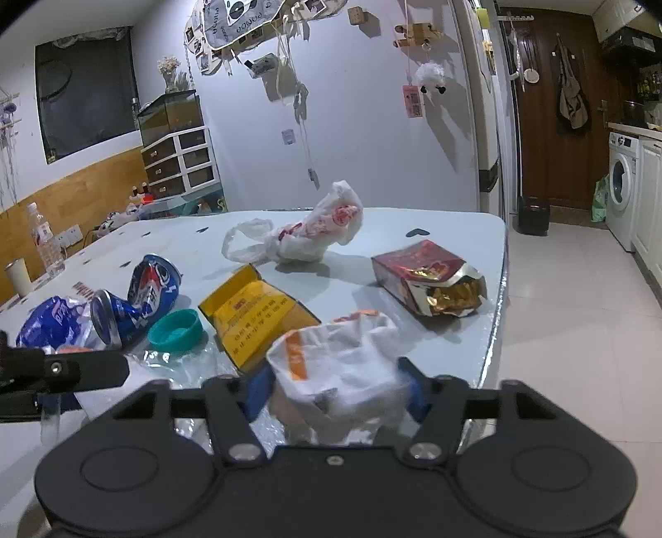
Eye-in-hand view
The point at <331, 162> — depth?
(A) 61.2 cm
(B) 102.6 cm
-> B
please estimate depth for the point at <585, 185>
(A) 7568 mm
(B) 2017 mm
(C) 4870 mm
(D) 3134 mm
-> B
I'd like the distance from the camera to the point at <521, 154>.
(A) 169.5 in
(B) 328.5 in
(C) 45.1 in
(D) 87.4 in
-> D
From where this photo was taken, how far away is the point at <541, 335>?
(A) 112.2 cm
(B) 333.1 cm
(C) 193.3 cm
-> A
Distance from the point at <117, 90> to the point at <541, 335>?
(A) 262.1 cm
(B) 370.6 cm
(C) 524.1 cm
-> A
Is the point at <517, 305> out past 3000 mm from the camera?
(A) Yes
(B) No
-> B
